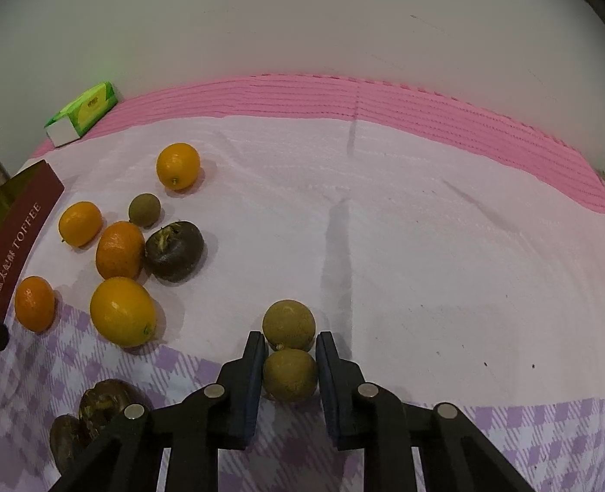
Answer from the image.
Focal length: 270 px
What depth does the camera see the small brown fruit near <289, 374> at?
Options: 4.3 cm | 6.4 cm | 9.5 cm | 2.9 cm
9.5 cm
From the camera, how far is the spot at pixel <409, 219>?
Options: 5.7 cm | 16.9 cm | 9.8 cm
16.9 cm
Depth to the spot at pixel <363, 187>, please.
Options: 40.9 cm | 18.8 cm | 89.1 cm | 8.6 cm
18.8 cm
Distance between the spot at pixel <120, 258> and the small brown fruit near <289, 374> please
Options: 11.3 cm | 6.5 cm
11.3 cm
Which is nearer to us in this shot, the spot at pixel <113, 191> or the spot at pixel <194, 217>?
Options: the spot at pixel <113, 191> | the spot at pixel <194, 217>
the spot at pixel <194, 217>
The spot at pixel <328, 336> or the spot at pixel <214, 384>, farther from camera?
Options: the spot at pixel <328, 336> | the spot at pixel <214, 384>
the spot at pixel <328, 336>
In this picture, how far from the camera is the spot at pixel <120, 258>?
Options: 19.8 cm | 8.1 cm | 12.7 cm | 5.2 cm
12.7 cm
